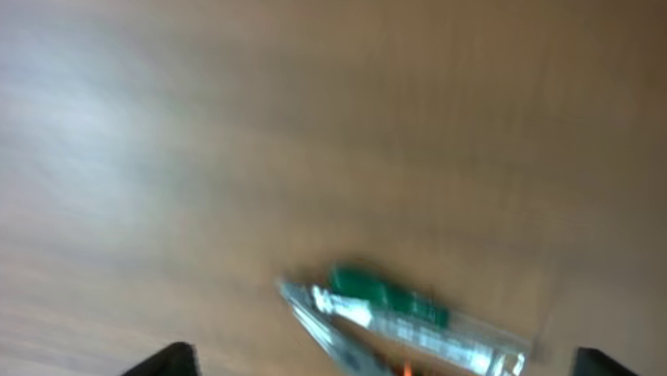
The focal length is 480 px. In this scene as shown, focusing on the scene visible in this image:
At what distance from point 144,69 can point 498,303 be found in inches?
9.94

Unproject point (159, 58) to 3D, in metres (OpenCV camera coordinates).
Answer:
(-0.103, -0.078, 0.301)

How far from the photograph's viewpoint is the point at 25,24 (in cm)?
31.2

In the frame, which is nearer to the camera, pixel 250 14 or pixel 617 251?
pixel 617 251

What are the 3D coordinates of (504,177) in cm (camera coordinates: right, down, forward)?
(10.0, -0.6, 27.4)

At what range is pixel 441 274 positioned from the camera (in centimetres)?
27.6

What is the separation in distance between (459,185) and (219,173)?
142 mm

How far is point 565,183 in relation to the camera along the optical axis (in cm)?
26.9

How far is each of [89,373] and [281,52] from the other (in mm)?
223

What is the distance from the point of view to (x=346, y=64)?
0.287 meters

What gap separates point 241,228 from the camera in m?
0.292

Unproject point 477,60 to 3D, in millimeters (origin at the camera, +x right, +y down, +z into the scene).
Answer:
(85, -76, 278)

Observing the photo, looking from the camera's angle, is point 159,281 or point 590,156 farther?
point 159,281

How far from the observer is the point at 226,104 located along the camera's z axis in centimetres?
29.5

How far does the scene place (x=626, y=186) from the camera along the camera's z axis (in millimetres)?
265

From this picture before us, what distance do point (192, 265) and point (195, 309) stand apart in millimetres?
26

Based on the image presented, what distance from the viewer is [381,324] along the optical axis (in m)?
0.278

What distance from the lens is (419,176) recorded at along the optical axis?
28.0 cm

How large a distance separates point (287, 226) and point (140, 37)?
14.5 centimetres

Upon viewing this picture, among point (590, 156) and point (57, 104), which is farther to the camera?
point (57, 104)

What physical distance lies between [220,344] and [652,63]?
30.4 cm
